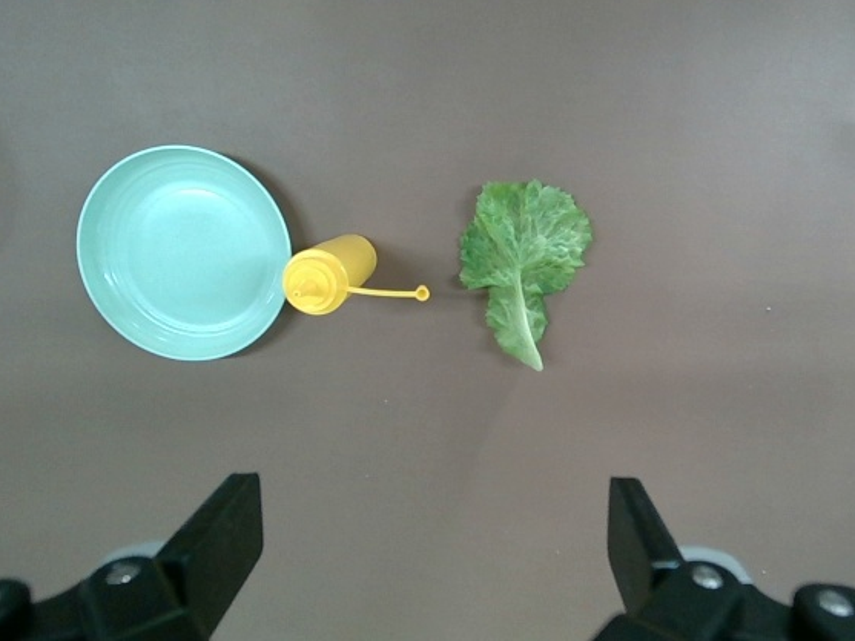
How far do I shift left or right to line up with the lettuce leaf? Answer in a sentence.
The lateral move that lines the hand up with the lettuce leaf is 6 cm right.
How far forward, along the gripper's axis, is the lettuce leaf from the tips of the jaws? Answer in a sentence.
The lettuce leaf lies ahead of the gripper tips, along the gripper axis, by 38 cm.
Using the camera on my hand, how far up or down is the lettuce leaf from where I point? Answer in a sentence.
For the arm to point straight at the lettuce leaf, its up/down shift in the gripper's own frame is 5 cm up.
